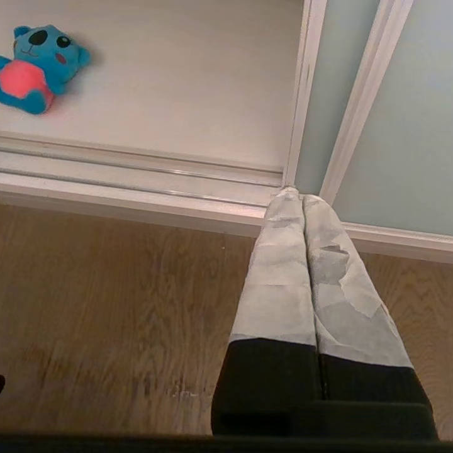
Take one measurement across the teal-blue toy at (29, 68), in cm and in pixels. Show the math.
Actual span ≈ 16.7 cm
Edge pixels: (2, 102), (60, 31)
Apparent span = √((60 − 2)² + (102 − 31)²) = 92 px
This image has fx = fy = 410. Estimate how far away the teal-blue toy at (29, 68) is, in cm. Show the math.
Distance from the camera = focal length × actual span / apparent span = 410 × 16.7 / 92 = 74.4 cm
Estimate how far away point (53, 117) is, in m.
0.749
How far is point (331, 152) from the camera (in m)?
0.568
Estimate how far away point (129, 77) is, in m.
0.788
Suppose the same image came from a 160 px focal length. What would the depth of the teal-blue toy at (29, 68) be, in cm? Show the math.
Distance from the camera = focal length × actual span / apparent span = 160 × 16.7 / 92 = 29.0 cm
